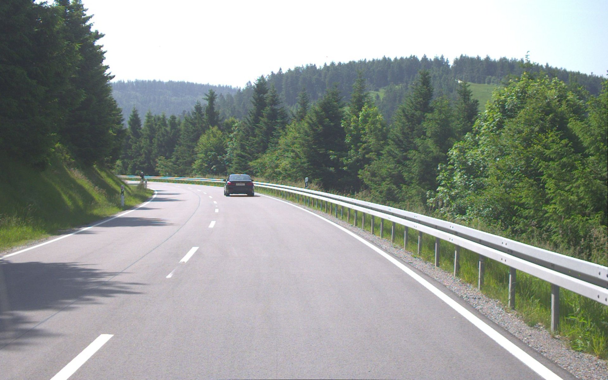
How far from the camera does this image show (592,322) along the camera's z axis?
9930mm

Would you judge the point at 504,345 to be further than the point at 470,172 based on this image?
No

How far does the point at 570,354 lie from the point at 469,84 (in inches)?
2465

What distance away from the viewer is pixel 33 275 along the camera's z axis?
1672cm

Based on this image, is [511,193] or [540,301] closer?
[540,301]

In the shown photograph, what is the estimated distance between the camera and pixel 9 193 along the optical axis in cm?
3409

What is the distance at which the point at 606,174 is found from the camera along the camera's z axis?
26854mm

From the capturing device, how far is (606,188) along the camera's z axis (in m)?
25.3

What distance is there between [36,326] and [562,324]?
529 centimetres

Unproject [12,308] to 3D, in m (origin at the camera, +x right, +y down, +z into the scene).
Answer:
(-3.34, 1.40, 12.52)

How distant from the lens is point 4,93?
37.6m

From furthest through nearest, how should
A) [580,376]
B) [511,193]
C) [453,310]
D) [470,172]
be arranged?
[470,172], [511,193], [453,310], [580,376]

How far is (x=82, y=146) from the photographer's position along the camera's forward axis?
6674 cm

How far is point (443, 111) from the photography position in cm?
6725

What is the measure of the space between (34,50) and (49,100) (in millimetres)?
2039

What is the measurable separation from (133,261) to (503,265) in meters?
6.90

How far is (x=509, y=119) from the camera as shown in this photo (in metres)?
43.7

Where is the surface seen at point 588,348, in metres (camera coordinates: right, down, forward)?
(2.66, 1.50, 10.04)

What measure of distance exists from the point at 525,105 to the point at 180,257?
26305 mm

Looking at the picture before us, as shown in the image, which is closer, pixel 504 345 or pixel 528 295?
pixel 504 345

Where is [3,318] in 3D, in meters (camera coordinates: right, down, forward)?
(-3.24, 1.42, 11.77)

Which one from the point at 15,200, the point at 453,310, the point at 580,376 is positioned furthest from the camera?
the point at 15,200

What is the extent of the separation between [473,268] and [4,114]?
25271mm
